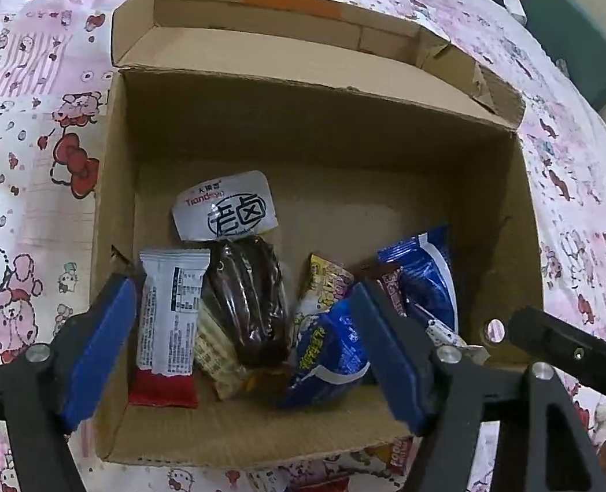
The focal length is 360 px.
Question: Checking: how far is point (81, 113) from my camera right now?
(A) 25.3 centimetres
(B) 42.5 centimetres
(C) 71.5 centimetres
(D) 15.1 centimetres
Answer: A

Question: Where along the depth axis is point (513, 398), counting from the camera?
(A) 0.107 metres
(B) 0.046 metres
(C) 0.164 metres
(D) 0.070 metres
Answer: D

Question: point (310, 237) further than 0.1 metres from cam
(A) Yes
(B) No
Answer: A

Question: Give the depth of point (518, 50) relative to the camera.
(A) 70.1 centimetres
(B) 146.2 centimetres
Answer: A

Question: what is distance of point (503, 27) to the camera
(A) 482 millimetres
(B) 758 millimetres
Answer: B

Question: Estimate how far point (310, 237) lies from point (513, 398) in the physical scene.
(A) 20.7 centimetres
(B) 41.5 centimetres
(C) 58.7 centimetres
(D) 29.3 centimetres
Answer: A

